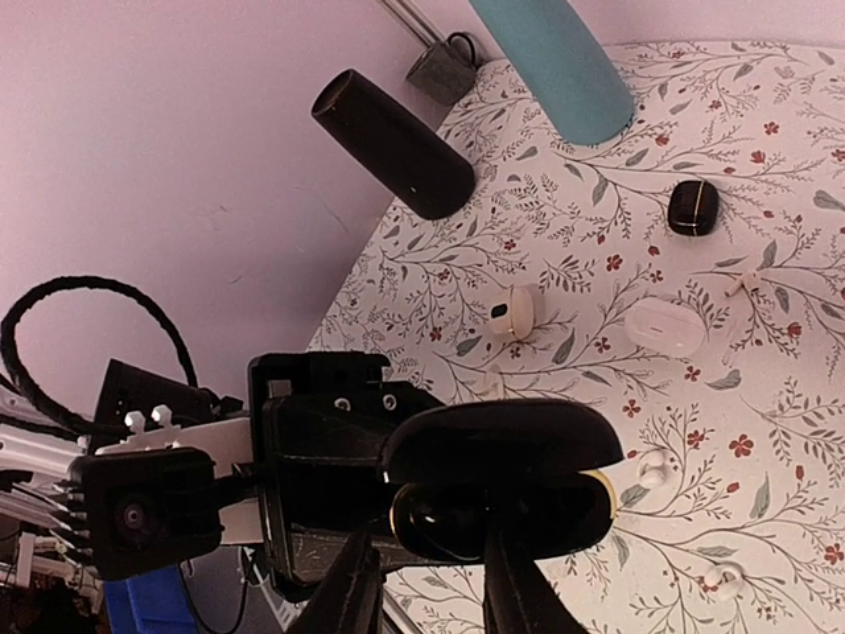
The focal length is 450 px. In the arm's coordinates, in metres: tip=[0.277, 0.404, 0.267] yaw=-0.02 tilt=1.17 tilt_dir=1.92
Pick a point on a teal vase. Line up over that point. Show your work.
Teal vase: pixel (564, 66)
Spot straight below the gripper: (436, 545)
Gap right in the image ≈ 0.058 m
Gap up in the image ≈ 0.391 m
Image right, in the arm's axes = (cos(yaw), sin(yaw)) = (cos(-0.02), sin(-0.02)) = (1.000, -0.020)
Image up, in the arm's axes = (-sin(yaw), cos(yaw)) = (0.020, 1.000)
Move = gap right * image right + gap up * image up = 0.058 * (1.000, -0.020) + 0.391 * (0.020, 1.000) = (0.066, 0.390) m
Goal = tip + move = (0.277, 0.404) + (0.066, 0.390) = (0.343, 0.794) m
Distance to move = sqrt(0.066^2 + 0.390^2) = 0.396 m
Lined up before the move (within 0.02 m)? 0.396 >= 0.02, so no
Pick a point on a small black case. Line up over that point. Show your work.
Small black case: pixel (693, 204)
Spot straight below the gripper: (436, 545)
Gap right in the image ≈ 0.098 m
Gap up in the image ≈ 0.246 m
Image right, in the arm's axes = (cos(yaw), sin(yaw)) = (cos(-0.02), sin(-0.02)) = (1.000, -0.020)
Image up, in the arm's axes = (-sin(yaw), cos(yaw)) = (0.020, 1.000)
Move = gap right * image right + gap up * image up = 0.098 * (1.000, -0.020) + 0.246 * (0.020, 1.000) = (0.103, 0.244) m
Goal = tip + move = (0.277, 0.404) + (0.103, 0.244) = (0.380, 0.648) m
Distance to move = sqrt(0.103^2 + 0.244^2) = 0.265 m
Lined up before the move (within 0.02 m)? 0.265 >= 0.02, so no
